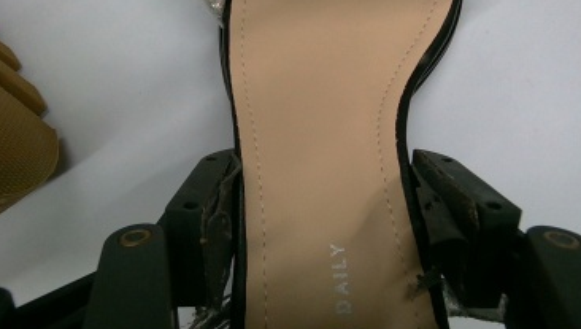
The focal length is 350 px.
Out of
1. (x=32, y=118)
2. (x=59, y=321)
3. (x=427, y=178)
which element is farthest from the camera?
(x=32, y=118)

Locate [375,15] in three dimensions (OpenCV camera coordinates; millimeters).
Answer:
(24, -43, 97)

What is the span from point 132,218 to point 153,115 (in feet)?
0.126

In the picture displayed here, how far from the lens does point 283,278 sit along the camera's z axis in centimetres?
7.5

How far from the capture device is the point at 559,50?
131 millimetres

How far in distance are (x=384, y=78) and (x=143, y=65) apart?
0.090 m

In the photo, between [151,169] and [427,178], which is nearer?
[427,178]

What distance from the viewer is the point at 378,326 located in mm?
71

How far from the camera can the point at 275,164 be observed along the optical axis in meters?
0.086

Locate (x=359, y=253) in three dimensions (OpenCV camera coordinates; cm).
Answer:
(1.5, 2.0, 7.7)

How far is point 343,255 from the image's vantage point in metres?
0.077

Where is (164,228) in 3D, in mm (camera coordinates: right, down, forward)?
(-25, 13, 69)

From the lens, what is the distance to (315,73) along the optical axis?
9.3 cm

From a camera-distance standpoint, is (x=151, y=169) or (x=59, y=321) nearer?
(x=59, y=321)

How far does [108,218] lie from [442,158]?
0.372 feet

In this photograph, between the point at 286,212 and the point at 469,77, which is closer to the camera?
the point at 286,212

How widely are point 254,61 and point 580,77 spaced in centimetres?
12.8

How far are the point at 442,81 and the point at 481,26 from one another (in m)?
0.028

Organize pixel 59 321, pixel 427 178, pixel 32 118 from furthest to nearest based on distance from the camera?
pixel 32 118 > pixel 427 178 > pixel 59 321

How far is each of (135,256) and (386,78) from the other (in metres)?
0.073

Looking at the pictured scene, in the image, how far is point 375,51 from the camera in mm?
94

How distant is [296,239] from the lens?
78 mm

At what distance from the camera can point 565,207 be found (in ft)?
0.417
